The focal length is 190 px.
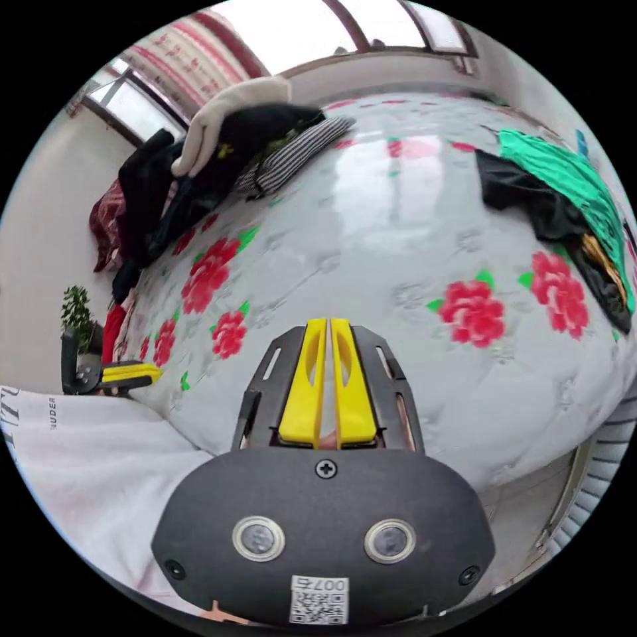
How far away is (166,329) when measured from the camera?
1.213 feet

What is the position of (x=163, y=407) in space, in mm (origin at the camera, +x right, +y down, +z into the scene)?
(-322, 171, 281)

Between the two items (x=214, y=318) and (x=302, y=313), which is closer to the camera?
(x=302, y=313)

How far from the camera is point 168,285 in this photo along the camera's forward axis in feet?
1.499

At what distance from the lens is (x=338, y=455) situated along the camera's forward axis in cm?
4.7

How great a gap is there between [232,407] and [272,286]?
6.97 inches

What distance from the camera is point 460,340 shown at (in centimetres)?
15.1

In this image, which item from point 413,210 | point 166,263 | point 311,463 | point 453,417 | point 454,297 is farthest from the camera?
point 166,263

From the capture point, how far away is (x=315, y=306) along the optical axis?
223mm

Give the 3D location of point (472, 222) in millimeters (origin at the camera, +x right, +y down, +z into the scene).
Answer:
(208, -138, 178)

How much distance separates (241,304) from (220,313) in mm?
50

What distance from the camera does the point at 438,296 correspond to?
0.173 metres

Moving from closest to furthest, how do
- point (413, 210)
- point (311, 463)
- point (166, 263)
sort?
point (311, 463), point (413, 210), point (166, 263)

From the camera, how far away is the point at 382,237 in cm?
22.0

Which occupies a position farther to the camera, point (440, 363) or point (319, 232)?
point (319, 232)

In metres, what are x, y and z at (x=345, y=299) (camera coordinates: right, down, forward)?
(0.030, -0.029, 0.211)

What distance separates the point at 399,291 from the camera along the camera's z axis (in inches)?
7.51

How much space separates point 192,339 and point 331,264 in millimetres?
282

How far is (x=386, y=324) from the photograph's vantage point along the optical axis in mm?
185

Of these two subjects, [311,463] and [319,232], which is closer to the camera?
[311,463]

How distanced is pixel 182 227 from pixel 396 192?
74.8cm

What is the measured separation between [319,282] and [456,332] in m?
0.168

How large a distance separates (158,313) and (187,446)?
402mm
